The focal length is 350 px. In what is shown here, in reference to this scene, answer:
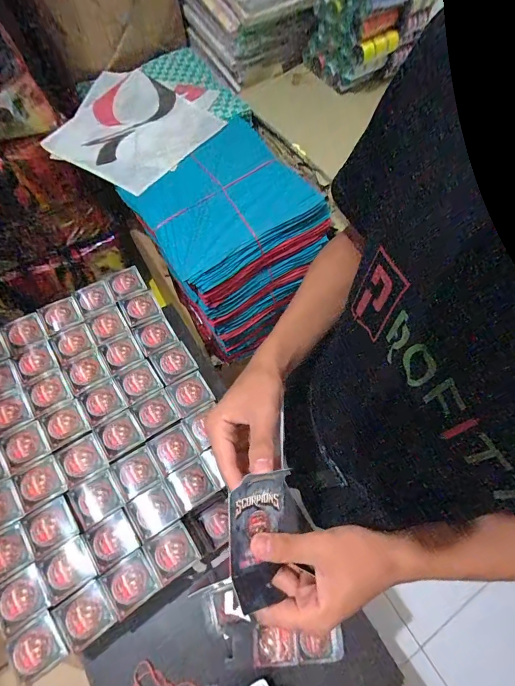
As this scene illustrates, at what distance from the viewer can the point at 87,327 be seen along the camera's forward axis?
608 mm

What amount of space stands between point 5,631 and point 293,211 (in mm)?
848

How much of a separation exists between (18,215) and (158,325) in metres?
0.80

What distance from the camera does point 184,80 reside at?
1022 millimetres

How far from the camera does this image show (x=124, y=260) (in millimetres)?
1381

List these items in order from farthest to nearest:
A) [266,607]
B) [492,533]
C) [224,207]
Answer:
[224,207] → [492,533] → [266,607]

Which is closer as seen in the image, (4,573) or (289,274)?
(4,573)

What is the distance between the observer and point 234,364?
1.04 meters

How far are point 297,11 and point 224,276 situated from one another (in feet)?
2.36

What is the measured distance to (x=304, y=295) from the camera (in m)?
0.44

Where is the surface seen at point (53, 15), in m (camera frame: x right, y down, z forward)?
(-0.506, -0.811, 0.959)

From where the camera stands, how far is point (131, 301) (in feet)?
2.06

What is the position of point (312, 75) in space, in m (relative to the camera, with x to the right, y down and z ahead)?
(0.158, -0.749, 1.039)

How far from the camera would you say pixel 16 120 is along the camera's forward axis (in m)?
0.88

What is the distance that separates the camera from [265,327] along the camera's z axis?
107.1cm

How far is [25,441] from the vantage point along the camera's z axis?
0.52 m

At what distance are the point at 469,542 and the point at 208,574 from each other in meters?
0.42

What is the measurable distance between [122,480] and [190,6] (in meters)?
1.28

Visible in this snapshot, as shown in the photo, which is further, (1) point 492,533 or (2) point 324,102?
(2) point 324,102

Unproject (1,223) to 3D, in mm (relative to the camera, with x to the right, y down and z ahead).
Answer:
(-750, -345, 1100)

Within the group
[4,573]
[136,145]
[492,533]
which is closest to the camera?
[492,533]

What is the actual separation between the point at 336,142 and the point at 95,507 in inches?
46.08

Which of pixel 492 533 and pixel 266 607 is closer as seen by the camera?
pixel 266 607
